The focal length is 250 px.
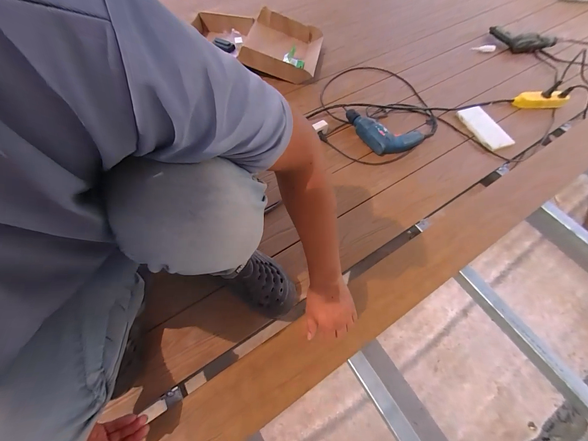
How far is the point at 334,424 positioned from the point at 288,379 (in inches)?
8.85

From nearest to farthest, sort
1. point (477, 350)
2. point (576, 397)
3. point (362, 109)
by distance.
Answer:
1. point (576, 397)
2. point (477, 350)
3. point (362, 109)

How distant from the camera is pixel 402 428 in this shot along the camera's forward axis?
53.9 centimetres

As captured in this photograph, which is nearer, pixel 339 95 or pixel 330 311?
pixel 330 311

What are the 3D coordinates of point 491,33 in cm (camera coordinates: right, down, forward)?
(93.5, -88.7, 118.5)

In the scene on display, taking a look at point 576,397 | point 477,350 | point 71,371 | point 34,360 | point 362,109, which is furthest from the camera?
point 362,109

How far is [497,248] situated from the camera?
0.858 meters

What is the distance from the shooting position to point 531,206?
786 mm

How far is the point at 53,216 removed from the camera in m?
0.166

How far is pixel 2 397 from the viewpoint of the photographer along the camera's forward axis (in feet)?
0.633

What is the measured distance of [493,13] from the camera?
1.285 meters

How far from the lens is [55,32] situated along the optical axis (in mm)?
107

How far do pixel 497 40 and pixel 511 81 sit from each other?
0.920 feet

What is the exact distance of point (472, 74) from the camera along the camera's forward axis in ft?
3.511

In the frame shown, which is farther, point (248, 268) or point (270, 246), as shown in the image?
point (270, 246)

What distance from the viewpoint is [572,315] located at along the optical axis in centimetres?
75.9

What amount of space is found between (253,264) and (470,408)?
0.684m

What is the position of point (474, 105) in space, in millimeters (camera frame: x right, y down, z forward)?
(704, -448, 974)

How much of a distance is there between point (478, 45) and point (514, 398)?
1.411m

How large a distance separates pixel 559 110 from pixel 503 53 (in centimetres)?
39.0

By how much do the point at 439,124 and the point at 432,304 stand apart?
647 mm

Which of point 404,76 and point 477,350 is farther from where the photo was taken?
point 404,76

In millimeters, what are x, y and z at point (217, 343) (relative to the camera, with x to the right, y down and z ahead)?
(-181, 293, 594)
